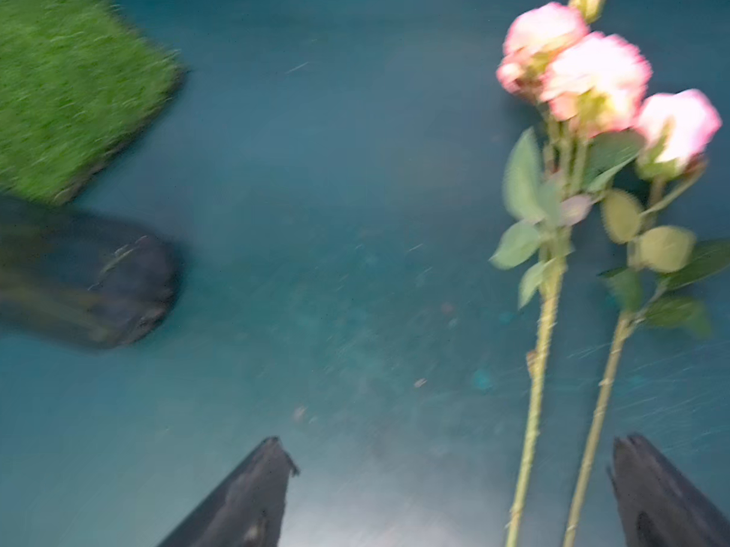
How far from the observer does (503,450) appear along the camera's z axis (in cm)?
27.9

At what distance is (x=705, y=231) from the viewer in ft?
0.870

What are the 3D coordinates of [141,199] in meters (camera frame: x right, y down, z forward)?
(-0.216, -0.071, 0.447)

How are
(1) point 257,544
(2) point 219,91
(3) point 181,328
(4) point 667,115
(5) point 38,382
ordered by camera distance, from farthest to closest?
(2) point 219,91 → (5) point 38,382 → (3) point 181,328 → (4) point 667,115 → (1) point 257,544

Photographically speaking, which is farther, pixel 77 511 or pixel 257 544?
pixel 77 511

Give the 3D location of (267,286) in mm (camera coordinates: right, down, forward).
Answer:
(-80, 9, 375)

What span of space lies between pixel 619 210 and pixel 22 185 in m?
0.581

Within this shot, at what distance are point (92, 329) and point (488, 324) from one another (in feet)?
1.043

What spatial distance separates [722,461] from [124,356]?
0.469m

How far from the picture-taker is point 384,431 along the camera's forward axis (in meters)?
0.310

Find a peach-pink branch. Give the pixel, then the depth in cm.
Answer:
(584,67), 25.7 cm

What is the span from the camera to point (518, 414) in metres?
0.281

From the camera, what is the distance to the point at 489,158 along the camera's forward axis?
33.8 centimetres

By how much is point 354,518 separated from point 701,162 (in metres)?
0.352

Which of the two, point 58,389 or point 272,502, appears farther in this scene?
point 58,389

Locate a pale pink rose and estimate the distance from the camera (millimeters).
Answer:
[676,123], 244 millimeters

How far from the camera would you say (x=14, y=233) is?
11.88 inches

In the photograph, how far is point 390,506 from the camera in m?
0.296

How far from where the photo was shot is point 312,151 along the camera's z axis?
398 millimetres
